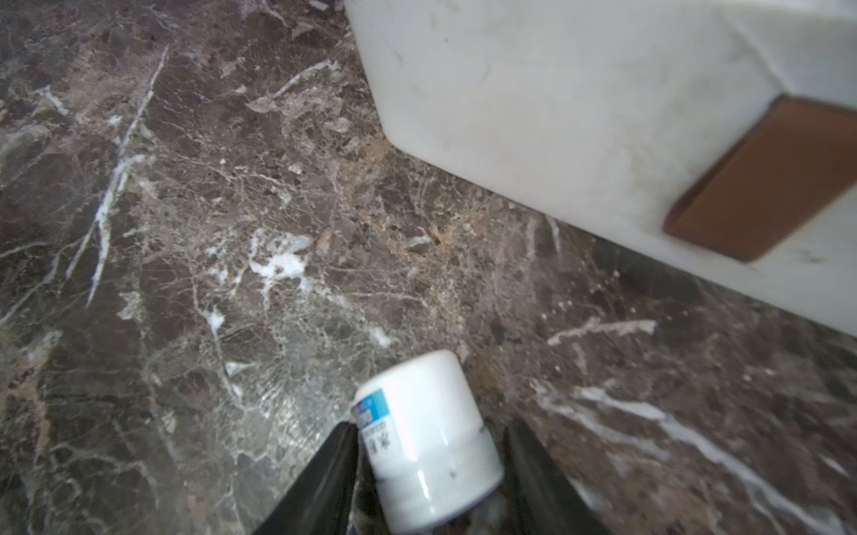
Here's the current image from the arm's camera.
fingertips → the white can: 0.02 m.
